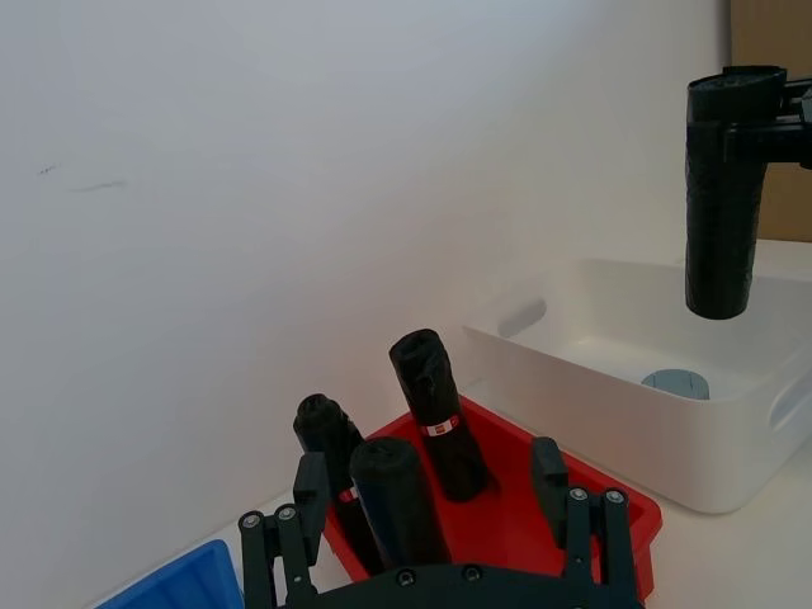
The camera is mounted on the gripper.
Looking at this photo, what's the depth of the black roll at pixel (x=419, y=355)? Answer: About 15.5 inches from the camera.
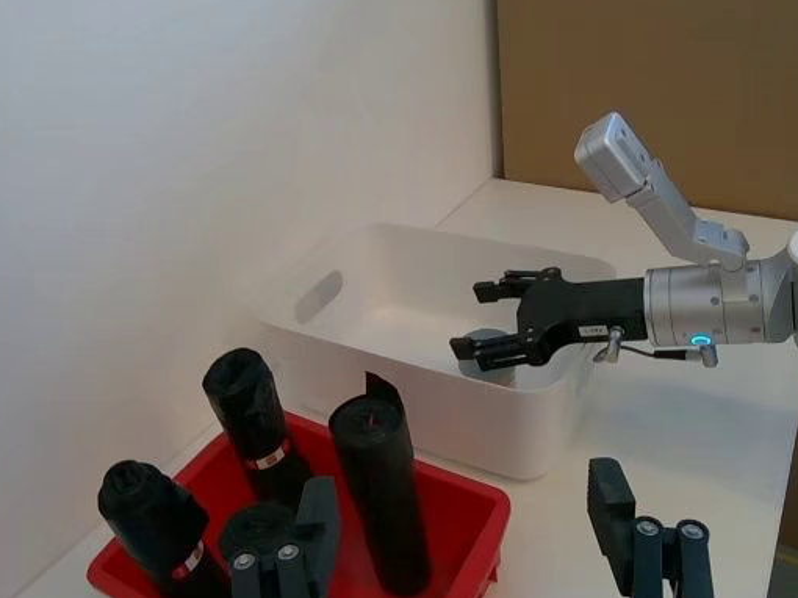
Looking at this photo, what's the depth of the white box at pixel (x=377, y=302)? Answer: About 28.3 inches from the camera.
